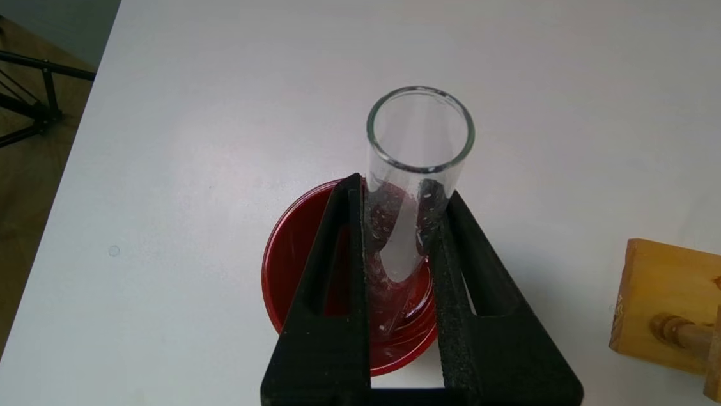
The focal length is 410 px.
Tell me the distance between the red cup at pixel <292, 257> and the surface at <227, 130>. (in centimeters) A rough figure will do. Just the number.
15
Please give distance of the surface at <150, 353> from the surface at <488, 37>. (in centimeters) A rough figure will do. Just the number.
32
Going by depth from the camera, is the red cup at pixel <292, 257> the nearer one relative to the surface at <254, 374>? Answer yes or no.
yes
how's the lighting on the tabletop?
It's fairly soft and a bit dim, with a faint bright patch on the table.
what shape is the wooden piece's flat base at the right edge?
Roughly rectangular
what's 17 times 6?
102
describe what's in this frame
A black gripper holds a clear glass tube above a red cup on a white table, with part of a wooden object at the right edge.
